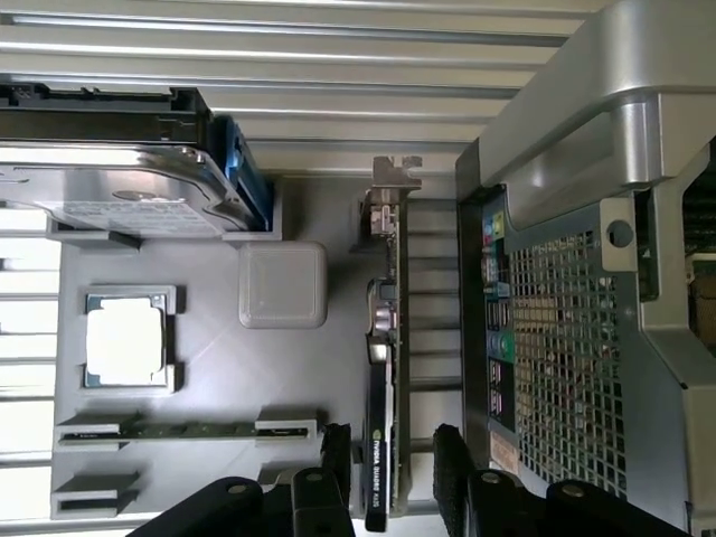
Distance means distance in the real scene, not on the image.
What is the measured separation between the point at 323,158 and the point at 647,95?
0.647 ft

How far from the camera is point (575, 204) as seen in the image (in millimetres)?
176

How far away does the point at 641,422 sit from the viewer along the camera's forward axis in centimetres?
13.9

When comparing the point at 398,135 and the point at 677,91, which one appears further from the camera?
the point at 398,135

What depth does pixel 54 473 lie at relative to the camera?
26.7 centimetres

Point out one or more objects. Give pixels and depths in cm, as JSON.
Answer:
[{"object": "computer case", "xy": [581, 280], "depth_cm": 17.3}, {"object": "gpu", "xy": [382, 370], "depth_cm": 20.8}, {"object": "gray tray", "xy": [203, 382], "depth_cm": 27.5}]

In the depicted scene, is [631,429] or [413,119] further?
[413,119]

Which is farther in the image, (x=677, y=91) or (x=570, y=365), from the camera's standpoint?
(x=570, y=365)

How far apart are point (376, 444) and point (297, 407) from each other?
0.283 ft

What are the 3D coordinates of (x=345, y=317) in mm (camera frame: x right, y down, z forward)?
(-8, 28, 283)

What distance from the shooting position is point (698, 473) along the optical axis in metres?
0.121

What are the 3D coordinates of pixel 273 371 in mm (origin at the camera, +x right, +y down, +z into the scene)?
(-53, 62, 278)

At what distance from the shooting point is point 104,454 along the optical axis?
0.269 metres

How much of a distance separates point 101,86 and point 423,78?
217 millimetres

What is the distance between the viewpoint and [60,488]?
0.252 meters

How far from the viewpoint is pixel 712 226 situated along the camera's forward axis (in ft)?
0.941

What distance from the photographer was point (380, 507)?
203mm

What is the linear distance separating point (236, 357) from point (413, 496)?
0.144 meters
